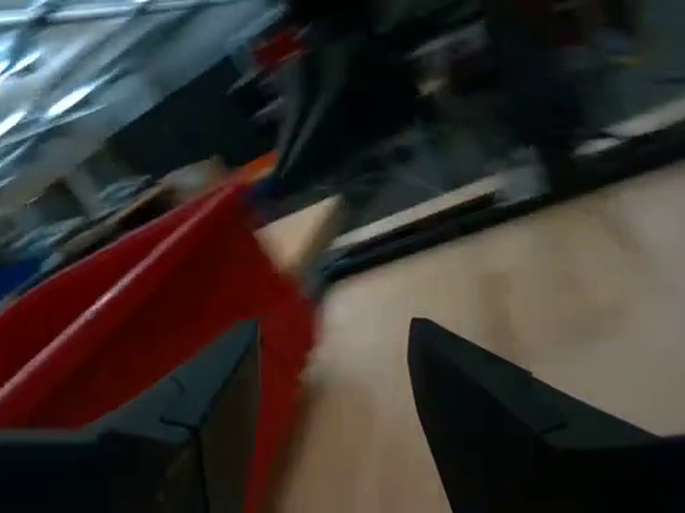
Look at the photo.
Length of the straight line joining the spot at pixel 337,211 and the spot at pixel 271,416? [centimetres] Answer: Straight line: 66.5 cm.
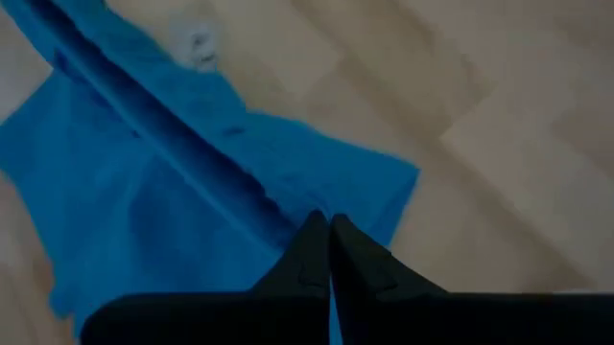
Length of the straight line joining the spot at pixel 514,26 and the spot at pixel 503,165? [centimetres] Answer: Straight line: 8.5 cm.
